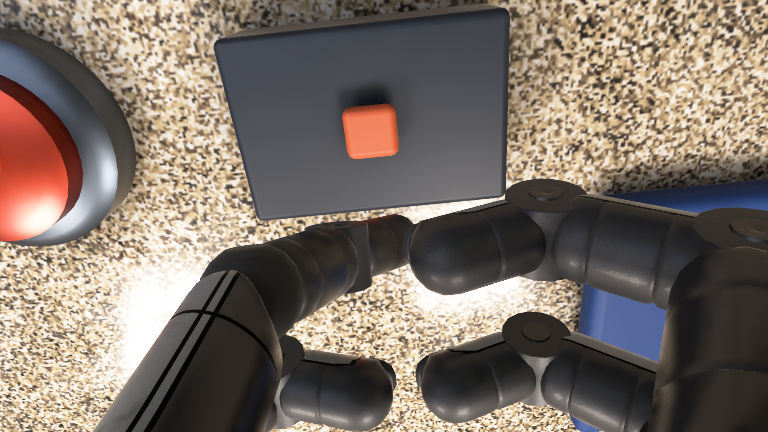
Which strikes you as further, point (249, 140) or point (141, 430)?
point (249, 140)

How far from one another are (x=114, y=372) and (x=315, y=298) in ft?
1.110

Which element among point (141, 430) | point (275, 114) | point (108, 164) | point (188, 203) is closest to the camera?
point (141, 430)

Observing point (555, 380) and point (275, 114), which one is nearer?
point (555, 380)

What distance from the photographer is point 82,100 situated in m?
0.233

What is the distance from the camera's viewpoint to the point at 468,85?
0.677ft

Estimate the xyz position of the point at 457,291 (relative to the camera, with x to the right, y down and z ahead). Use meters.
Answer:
(0.014, 0.014, 0.087)

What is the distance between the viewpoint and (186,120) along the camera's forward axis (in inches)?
10.30

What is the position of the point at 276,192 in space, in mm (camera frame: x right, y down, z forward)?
(-54, -12, 229)

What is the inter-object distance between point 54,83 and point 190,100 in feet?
0.205

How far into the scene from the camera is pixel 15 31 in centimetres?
23.6

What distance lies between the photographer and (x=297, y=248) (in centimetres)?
9.1

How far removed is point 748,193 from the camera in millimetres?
266

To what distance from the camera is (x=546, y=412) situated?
378 millimetres

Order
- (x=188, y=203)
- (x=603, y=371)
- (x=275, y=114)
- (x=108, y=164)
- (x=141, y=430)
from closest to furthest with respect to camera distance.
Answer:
(x=141, y=430)
(x=603, y=371)
(x=275, y=114)
(x=108, y=164)
(x=188, y=203)

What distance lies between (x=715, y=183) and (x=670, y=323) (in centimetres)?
28.0

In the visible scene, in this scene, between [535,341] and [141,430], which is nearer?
[141,430]

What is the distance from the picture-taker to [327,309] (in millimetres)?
325

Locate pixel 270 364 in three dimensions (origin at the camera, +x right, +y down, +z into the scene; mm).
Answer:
(-16, 22, 66)

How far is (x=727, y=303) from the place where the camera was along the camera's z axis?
0.058 metres

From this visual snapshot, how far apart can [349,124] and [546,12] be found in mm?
126

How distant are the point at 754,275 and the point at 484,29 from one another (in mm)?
161

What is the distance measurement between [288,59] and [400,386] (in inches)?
10.46
